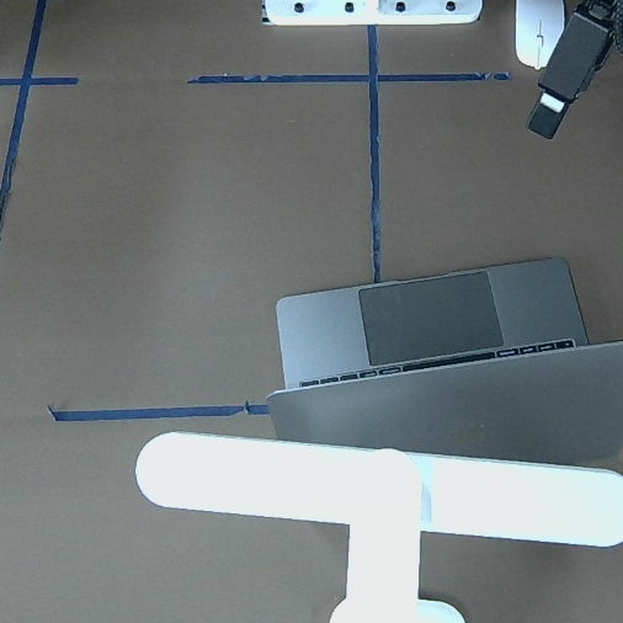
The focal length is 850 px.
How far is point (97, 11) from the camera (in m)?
1.016
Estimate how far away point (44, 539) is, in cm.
77.2
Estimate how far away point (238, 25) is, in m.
1.018
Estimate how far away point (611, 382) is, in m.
0.680
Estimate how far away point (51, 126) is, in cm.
95.5
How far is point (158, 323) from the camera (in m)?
0.862
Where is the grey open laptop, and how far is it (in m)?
(507, 368), 0.641 m
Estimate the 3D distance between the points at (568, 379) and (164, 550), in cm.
40.4
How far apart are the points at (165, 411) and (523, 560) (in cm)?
37.0
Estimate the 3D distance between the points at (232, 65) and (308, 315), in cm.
34.2
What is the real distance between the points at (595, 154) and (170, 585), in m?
0.630
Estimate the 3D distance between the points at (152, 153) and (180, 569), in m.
0.452
